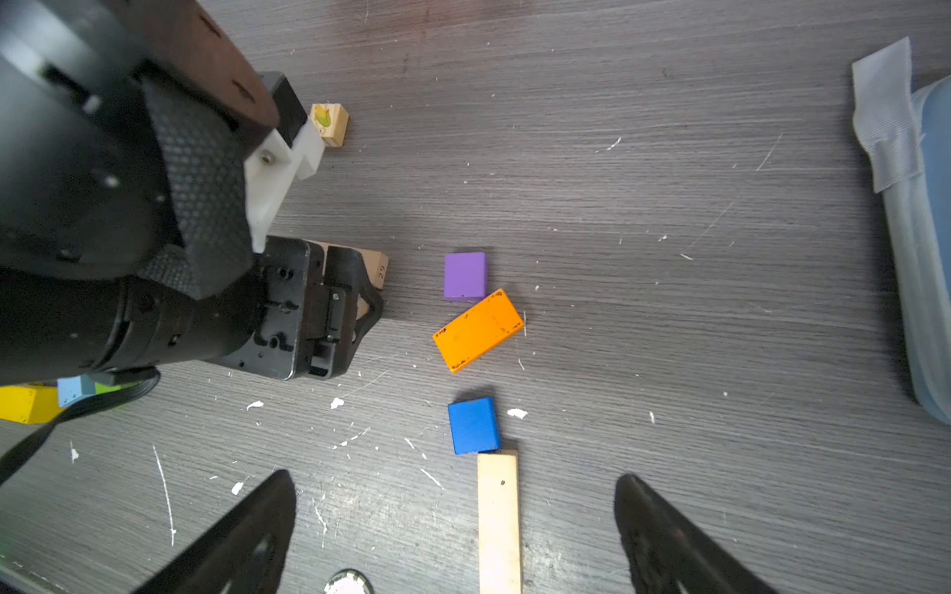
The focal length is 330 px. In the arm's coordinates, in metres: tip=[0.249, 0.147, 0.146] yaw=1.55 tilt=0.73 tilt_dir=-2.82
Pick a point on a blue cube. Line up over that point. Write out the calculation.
Blue cube: pixel (473, 425)
Spot straight below the gripper: (512, 424)
Offset right in the picture ≈ -0.023 m
Offset up in the picture ≈ 0.001 m
Picture right, in the arm's axes = (cos(yaw), sin(yaw)) = (cos(1.55), sin(1.55)) = (0.021, 1.000)
Picture up, in the arm's axes = (-sin(yaw), cos(yaw)) = (-1.000, 0.021)
Move = offset right × picture right + offset up × picture up = -0.023 × (0.021, 1.000) + 0.001 × (-1.000, 0.021) = (-0.001, -0.023) m
New position = tip + move = (0.249, 0.147) + (-0.001, -0.023) = (0.248, 0.124) m
Distance to move = √((-0.001)² + (-0.023)²) = 0.023 m
Lined up already (within 0.02 m)? 0.023 ≥ 0.02, so no
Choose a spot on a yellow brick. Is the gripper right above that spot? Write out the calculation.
Yellow brick: pixel (490, 322)
Spot straight below the gripper: (512, 424)
Offset right in the picture ≈ -0.010 m
Offset up in the picture ≈ 0.063 m
Picture right, in the arm's axes = (cos(yaw), sin(yaw)) = (cos(1.55), sin(1.55)) = (0.021, 1.000)
Picture up, in the arm's axes = (-sin(yaw), cos(yaw)) = (-1.000, 0.021)
Move = offset right × picture right + offset up × picture up = -0.010 × (0.021, 1.000) + 0.063 × (-1.000, 0.021) = (-0.063, -0.009) m
New position = tip + move = (0.249, 0.147) + (-0.063, -0.009) = (0.186, 0.138) m
Distance to move = √((-0.063)² + (-0.009)²) = 0.064 m
Lined up (within 0.02 m)? 0.064 ≥ 0.02, so no
